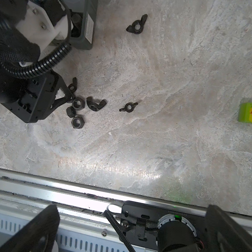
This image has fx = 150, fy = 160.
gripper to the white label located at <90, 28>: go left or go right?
Left.
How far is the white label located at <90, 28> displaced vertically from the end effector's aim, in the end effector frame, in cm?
Up: 11.1 centimetres.
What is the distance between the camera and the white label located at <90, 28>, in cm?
26.3 centimetres.
